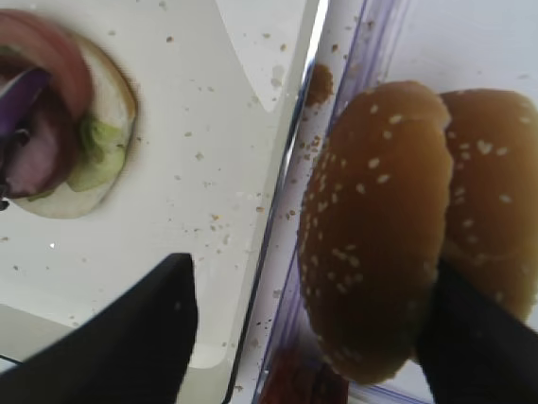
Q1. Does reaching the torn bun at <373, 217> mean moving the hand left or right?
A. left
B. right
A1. B

